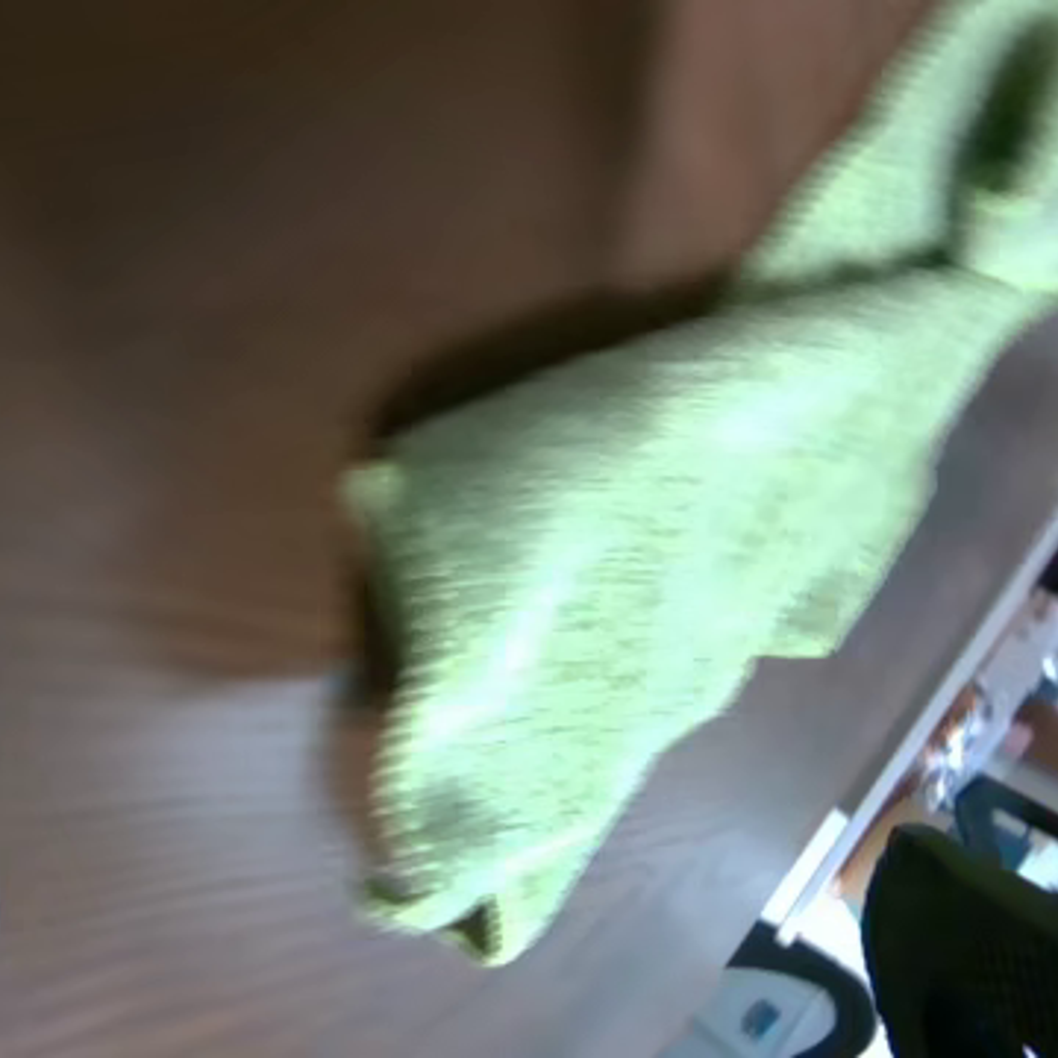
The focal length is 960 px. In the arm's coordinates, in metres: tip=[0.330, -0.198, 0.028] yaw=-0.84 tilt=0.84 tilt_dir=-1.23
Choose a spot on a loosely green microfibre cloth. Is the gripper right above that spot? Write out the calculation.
Loosely green microfibre cloth: pixel (636, 524)
Going straight down, the gripper lands at: (166, 641)
Error right in the picture: about 0.067 m
Error up in the picture: about -0.009 m (measured in the arm's xy plane; from this camera angle, the point appears above the landing spot)
Picture right, in the arm's axes = (cos(yaw), sin(yaw)) = (cos(-0.84), sin(-0.84)) = (0.667, -0.745)
Picture up, in the arm's axes = (-sin(yaw), cos(yaw)) = (0.745, 0.667)
Move = error right * picture right + error up * picture up = 0.067 * (0.667, -0.745) + (-0.009) * (0.745, 0.667) = (0.038, -0.056) m
New position = tip + move = (0.330, -0.198) + (0.038, -0.056) = (0.368, -0.254) m
Length of the move = sqrt(0.038^2 + (-0.056)^2) = 0.068 m
Lined up (within 0.02 m)? 0.068 >= 0.02, so no
